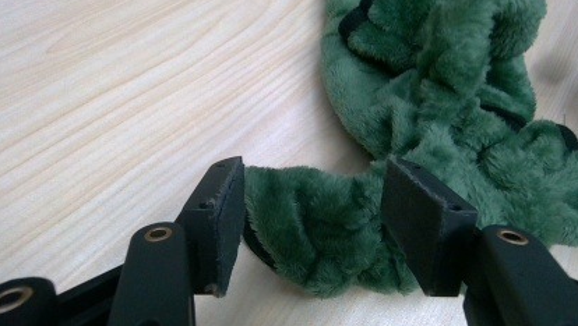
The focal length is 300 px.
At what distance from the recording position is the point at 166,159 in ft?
0.541

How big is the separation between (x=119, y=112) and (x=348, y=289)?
15.8cm

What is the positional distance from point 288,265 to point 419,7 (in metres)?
0.157

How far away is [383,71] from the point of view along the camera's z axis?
18.4cm

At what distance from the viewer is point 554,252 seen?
16.8cm

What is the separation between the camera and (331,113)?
0.195m

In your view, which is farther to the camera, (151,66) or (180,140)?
(151,66)

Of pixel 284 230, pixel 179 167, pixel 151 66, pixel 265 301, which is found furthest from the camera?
pixel 151 66

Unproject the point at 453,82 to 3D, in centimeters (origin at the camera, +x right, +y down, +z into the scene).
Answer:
(7.6, -3.7, 14.0)

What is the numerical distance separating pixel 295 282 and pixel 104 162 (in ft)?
0.384

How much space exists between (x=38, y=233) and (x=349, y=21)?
0.201 m

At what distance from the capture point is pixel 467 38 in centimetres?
13.0

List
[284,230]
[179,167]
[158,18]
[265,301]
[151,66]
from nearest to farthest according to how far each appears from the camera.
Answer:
[284,230]
[265,301]
[179,167]
[151,66]
[158,18]

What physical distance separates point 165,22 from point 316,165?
151 mm

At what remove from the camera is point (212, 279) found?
0.072 meters

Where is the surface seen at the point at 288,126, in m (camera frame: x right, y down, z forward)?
(0.000, -0.023, 0.186)

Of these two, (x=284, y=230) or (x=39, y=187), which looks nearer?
(x=284, y=230)

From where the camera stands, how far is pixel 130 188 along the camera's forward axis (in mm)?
154

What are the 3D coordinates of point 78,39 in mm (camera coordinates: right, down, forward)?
(-139, -82, 198)

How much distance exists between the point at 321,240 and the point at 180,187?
8.3cm

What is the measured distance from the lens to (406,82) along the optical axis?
0.544 ft

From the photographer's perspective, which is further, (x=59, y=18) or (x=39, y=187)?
(x=59, y=18)

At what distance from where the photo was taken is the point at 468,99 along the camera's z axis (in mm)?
147
